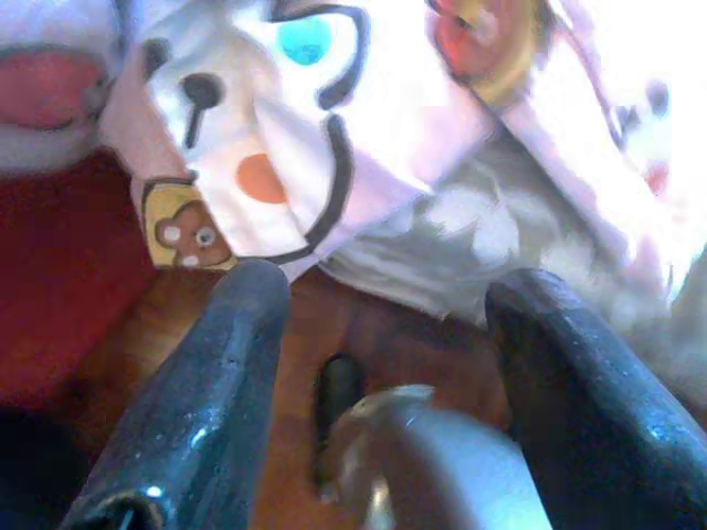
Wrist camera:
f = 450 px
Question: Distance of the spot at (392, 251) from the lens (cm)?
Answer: Roughly 32.8 cm.

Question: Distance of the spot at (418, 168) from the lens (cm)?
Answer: Roughly 23.7 cm.

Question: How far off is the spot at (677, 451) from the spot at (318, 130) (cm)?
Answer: Roughly 19.3 cm.

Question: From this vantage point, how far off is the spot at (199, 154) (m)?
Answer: Roughly 0.235 m.

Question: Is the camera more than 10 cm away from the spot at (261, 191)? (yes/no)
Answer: Yes.

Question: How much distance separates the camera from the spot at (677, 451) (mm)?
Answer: Roughly 55 mm.

